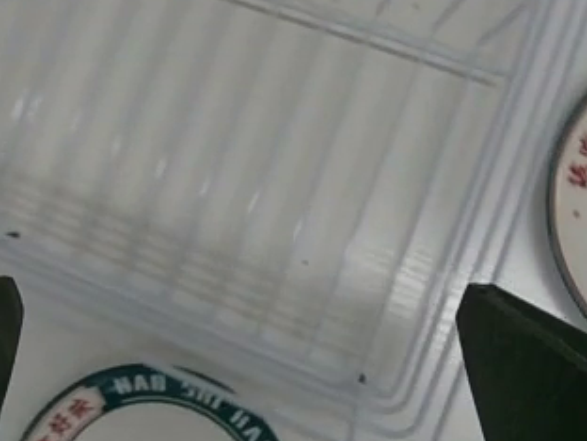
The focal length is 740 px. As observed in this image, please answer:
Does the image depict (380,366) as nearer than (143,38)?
Yes

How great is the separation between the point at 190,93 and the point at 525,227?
0.217 metres

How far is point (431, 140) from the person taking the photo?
0.445m

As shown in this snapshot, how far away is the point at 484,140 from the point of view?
1.453 ft

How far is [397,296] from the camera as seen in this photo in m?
0.438

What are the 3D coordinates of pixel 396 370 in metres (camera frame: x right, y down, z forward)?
(0.058, 0.086, 0.434)

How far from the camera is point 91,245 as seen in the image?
17.98 inches

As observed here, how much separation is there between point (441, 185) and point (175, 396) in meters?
0.199

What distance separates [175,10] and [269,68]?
7.4 centimetres

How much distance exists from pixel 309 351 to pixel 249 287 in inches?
2.03

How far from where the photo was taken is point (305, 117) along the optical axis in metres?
0.453

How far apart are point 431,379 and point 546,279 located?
87 millimetres

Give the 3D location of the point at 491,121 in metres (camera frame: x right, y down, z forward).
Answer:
(0.117, -0.059, 0.443)

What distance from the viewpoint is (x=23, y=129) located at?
1.537 ft

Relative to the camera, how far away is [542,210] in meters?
0.436

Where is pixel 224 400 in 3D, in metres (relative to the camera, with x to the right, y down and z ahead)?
(-0.040, 0.104, 0.434)

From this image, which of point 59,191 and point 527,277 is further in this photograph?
point 59,191

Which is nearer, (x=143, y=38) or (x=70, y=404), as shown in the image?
(x=70, y=404)

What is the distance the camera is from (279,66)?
0.458 meters

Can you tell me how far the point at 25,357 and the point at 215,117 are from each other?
0.190 metres

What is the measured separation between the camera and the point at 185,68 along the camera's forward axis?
1.521ft
